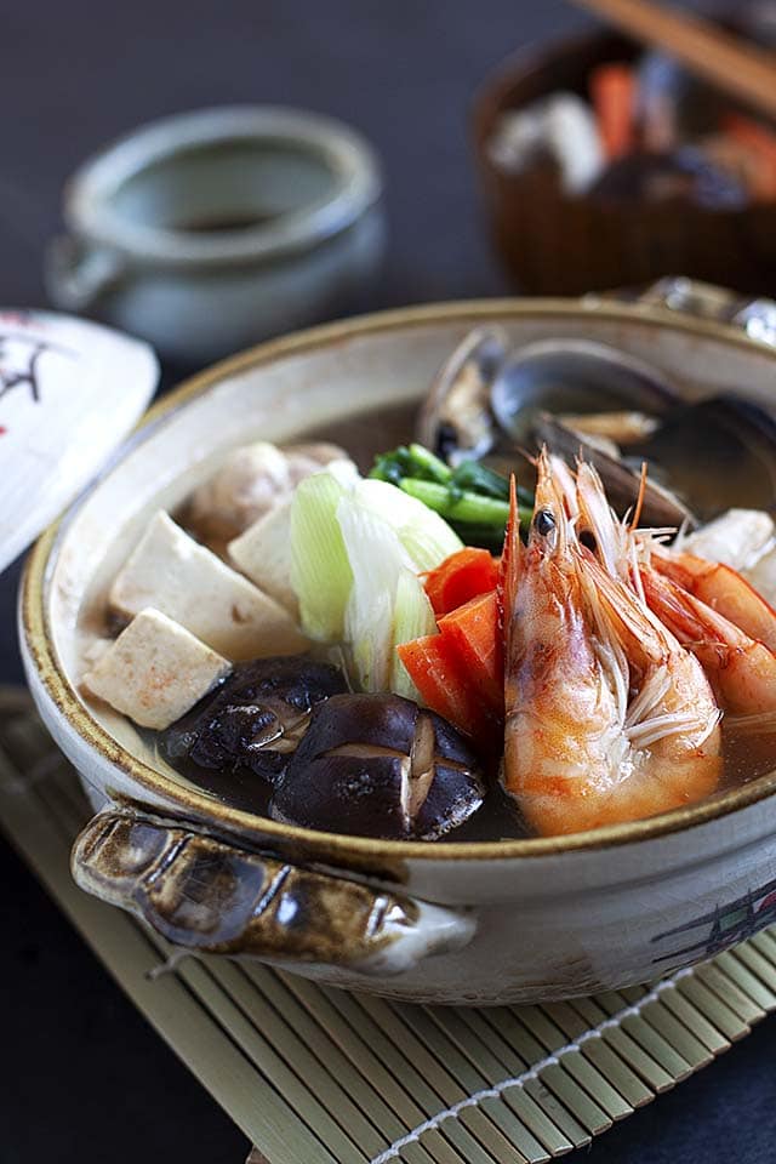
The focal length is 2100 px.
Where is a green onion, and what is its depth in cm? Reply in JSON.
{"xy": [319, 557], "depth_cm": 58.1}
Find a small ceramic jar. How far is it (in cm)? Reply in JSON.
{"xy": [221, 229], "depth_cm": 88.2}
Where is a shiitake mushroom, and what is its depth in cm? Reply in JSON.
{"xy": [378, 770], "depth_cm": 50.0}
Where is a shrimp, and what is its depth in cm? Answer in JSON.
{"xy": [593, 688], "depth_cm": 52.2}
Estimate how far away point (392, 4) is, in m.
1.11
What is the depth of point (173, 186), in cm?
88.5
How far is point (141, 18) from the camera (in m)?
1.16
